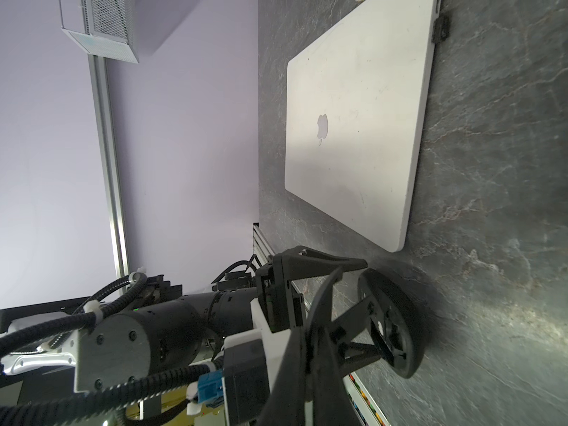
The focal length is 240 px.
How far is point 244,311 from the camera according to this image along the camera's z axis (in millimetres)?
230

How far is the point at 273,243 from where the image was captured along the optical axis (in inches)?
23.86

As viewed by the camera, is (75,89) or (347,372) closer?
(347,372)

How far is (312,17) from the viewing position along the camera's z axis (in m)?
0.341

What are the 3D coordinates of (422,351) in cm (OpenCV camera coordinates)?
(11.0, 10.2, 18.2)

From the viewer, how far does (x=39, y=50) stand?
22.33 inches

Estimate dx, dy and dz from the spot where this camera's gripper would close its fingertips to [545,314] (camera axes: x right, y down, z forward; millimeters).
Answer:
(131, 3, 21)

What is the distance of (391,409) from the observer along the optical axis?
9.31 inches

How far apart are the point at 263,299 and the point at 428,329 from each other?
0.461ft

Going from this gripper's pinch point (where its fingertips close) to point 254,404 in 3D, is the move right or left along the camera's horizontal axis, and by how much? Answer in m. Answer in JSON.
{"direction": "left", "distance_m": 0.026}

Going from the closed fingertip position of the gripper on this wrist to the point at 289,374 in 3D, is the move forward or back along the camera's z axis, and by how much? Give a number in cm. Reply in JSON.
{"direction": "back", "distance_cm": 2.3}

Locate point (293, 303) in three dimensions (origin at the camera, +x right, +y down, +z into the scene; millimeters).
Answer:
(10, 72, 207)

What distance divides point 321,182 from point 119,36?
1.664ft

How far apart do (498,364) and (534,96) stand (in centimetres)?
15.0

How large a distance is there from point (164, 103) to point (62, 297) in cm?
55.5

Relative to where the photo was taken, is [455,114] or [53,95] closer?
[455,114]

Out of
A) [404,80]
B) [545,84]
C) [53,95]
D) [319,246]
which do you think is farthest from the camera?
[53,95]

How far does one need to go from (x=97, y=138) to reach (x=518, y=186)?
79.2 centimetres

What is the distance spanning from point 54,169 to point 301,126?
62.5cm

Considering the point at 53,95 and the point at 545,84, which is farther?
the point at 53,95

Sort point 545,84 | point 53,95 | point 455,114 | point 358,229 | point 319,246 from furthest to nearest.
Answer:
point 53,95
point 319,246
point 358,229
point 455,114
point 545,84

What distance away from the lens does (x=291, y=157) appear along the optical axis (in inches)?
16.83

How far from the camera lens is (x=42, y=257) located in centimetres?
66.1

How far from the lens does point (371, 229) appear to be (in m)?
0.228

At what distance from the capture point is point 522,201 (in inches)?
4.82

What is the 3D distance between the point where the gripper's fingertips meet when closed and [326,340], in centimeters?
1.2

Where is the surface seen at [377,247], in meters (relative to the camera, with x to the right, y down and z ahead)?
(0.098, 0.033, 0.240)
